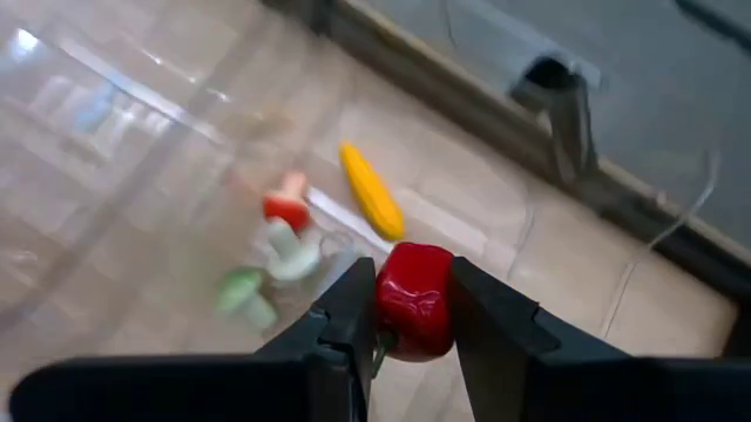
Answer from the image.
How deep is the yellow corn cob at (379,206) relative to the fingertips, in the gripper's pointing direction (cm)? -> roughly 11.0 centimetres
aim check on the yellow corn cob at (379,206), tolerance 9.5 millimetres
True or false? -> false
